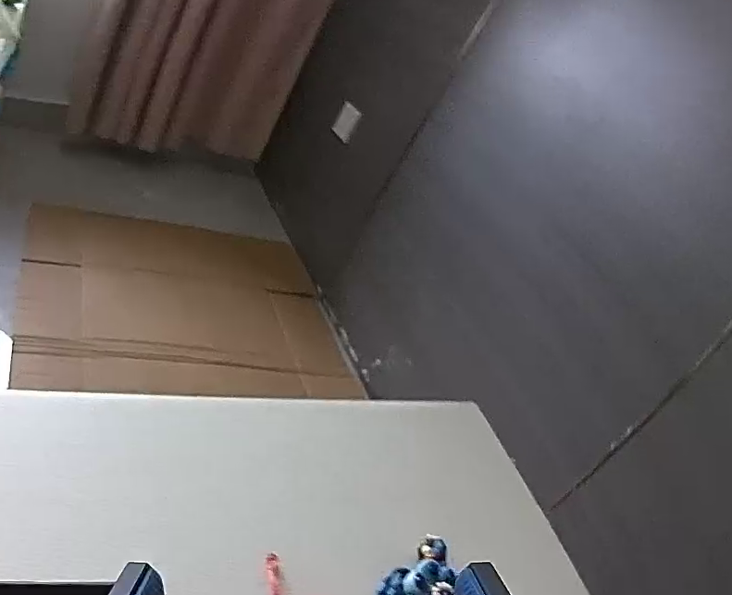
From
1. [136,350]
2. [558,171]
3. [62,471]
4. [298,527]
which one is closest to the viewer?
[62,471]

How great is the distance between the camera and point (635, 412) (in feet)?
2.199

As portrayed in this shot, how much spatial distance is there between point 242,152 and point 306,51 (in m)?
0.364

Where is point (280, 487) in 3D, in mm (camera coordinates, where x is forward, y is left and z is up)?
(287, 45, -100)

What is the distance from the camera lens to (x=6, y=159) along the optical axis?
1234 mm

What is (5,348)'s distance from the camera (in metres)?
0.788

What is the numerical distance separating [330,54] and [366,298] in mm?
751

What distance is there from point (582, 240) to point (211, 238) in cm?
88.7

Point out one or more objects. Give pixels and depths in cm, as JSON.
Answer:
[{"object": "floor", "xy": [162, 186], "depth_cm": 146.3}, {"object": "pale bench", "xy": [135, 465], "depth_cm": 25.3}]

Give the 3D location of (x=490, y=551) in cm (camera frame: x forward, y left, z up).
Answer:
(32.1, -8.0, -15.3)

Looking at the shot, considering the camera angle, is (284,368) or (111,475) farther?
(284,368)

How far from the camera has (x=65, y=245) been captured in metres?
1.072

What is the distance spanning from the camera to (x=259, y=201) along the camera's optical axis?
163.9 centimetres

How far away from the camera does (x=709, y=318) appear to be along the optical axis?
609mm

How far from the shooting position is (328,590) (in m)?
0.249

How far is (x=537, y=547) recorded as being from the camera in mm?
342

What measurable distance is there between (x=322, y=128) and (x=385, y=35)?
30.5 centimetres

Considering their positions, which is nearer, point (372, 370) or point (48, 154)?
point (372, 370)
